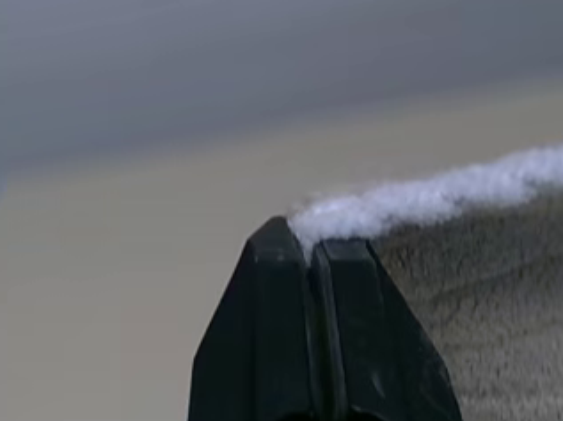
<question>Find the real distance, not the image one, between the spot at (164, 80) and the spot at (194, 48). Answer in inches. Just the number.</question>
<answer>2.7</answer>
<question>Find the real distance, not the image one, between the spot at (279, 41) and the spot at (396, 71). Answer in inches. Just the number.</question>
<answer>7.0</answer>
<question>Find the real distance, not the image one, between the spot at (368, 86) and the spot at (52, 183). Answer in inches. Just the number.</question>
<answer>18.9</answer>
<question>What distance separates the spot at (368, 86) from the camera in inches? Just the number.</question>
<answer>41.3</answer>
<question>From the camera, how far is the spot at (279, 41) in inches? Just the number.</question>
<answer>40.1</answer>
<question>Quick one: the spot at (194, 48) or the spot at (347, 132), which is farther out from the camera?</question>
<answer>spot at (194, 48)</answer>
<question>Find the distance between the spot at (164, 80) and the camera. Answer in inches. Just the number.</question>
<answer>41.2</answer>
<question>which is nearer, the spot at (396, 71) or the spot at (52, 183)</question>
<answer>spot at (52, 183)</answer>
